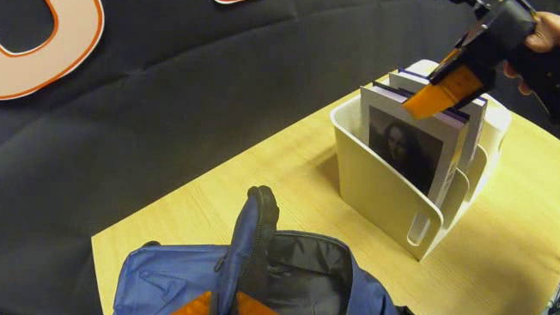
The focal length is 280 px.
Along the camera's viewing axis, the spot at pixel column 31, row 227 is 39.2 centimetres out.
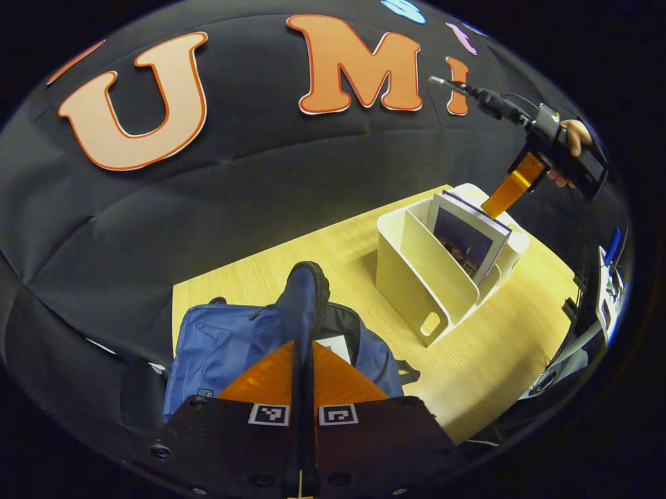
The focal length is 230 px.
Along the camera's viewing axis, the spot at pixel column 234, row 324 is 34.8 centimetres out.
